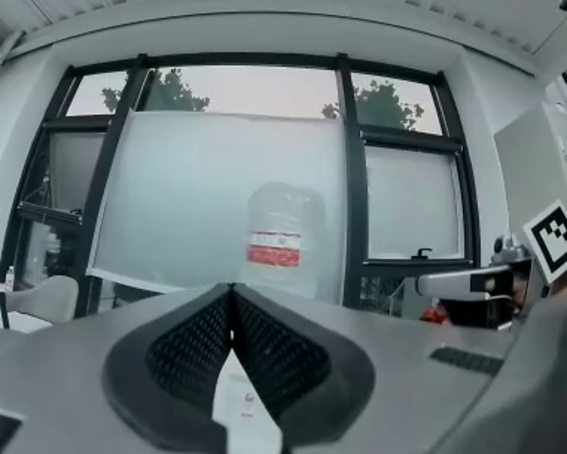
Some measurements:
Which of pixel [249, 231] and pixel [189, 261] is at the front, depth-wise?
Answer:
pixel [249, 231]
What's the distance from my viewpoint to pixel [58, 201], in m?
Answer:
1.21 metres
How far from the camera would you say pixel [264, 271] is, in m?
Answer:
0.70 metres
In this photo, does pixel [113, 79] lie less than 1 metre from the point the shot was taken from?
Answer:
no
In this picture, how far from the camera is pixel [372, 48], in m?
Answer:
1.38 metres
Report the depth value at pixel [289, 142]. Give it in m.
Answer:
1.40 metres
